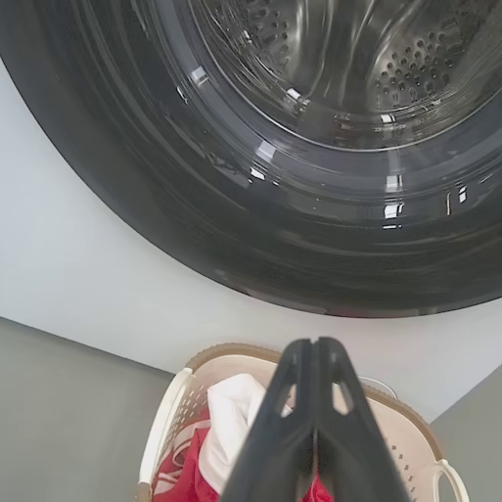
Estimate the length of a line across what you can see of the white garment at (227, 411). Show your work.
Physical size ≈ 9.4 cm
Opposite edges: (200, 473), (244, 374)
Size in the image = √((244 - 200)² + (473 - 374)²) = 108 px
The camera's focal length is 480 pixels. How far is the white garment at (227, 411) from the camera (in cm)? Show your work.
Depth = focal length · physical size / size in the image = 480 · 9.4 / 108 = 41.8 cm
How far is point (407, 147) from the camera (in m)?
0.399
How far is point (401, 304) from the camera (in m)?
0.429
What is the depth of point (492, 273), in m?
0.398
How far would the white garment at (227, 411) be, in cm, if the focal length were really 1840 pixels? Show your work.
Depth = focal length · physical size / size in the image = 1840 · 9.4 / 108 = 160.1 cm
